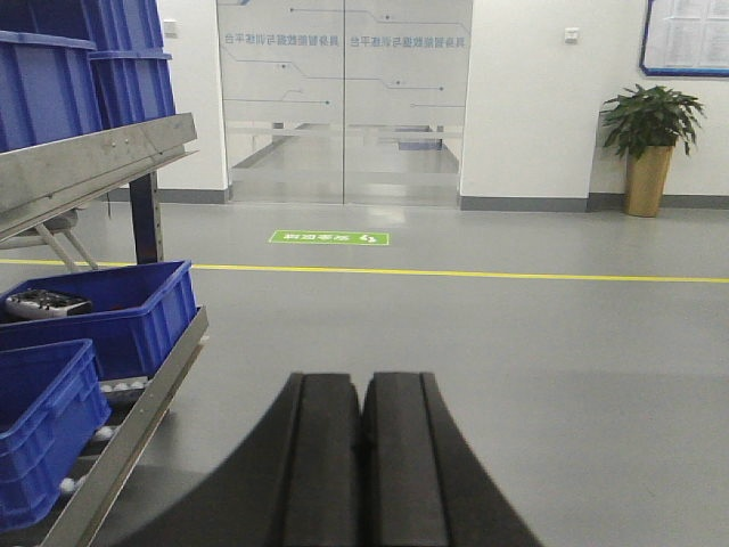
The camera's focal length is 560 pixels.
Q: In this picture, how far from the camera is the sloped metal rack located at (125, 422) in metres? Leave out the unit.
A: 1.06
Q: how far point (560, 450) from the sloped metal rack located at (125, 422)
Measure in metres. Leave out the unit.
A: 1.16
Q: Depth ordering question: point (505, 432) in front of point (168, 492) relative to the camera? Yes or no?
A: no
Q: What's the range from the camera to point (309, 527) in metres? Leave out the unit.
A: 0.08
